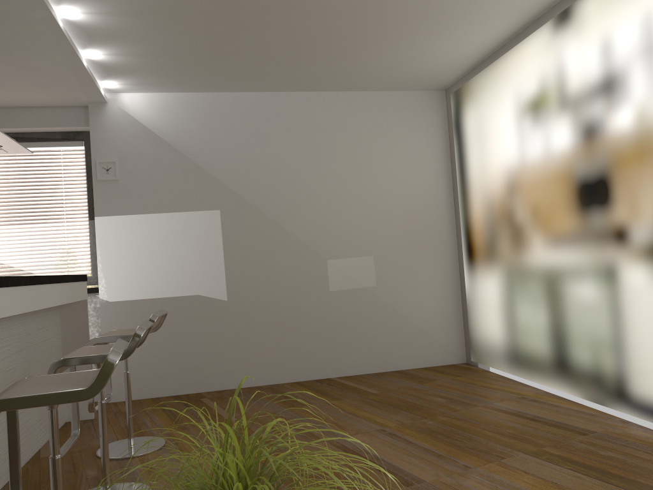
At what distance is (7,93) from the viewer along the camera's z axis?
15.3ft

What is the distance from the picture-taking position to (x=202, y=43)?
162 inches

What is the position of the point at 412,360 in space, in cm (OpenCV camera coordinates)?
(84, 113, 554)

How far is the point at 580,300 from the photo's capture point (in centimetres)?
380

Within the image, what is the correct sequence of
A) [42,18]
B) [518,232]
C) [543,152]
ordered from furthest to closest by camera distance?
1. [518,232]
2. [543,152]
3. [42,18]

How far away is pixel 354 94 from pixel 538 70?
6.34 ft

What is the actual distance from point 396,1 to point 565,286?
2.25m

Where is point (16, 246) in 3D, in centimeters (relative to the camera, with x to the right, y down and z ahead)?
(-283, 1, 517)

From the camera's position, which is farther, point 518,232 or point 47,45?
point 518,232

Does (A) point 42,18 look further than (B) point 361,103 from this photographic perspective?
No

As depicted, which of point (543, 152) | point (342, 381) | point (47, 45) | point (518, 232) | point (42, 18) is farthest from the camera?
point (342, 381)

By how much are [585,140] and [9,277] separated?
11.3 ft

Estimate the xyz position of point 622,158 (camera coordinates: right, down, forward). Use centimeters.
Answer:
(175, -51, 333)

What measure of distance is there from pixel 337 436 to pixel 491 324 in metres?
2.11

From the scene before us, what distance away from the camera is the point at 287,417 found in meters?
4.08

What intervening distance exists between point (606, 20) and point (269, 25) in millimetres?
2143

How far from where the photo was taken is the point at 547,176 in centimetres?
408

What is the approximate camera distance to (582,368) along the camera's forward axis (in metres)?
3.83

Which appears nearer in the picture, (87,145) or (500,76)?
(500,76)

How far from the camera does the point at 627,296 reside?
3.37m

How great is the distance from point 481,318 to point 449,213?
1.11m

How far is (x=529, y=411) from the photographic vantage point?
3.79 meters

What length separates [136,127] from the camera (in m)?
5.12
